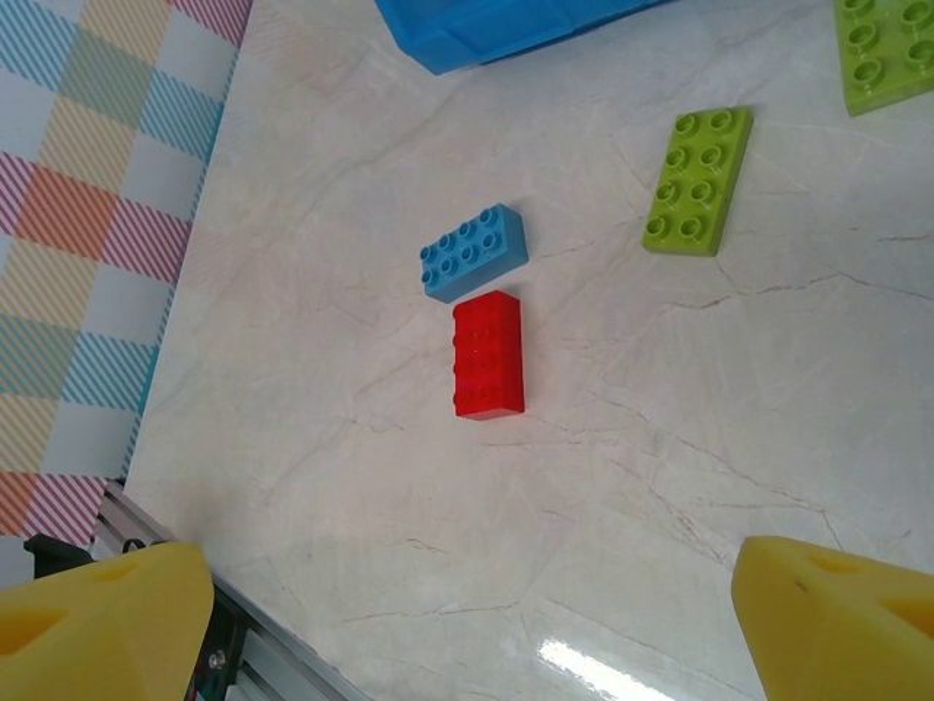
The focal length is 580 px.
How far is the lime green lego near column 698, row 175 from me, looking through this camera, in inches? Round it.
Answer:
About 10 in
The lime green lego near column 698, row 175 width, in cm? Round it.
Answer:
About 3 cm
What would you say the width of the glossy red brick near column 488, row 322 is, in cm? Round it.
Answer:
About 4 cm
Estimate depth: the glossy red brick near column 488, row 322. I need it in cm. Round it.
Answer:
About 30 cm
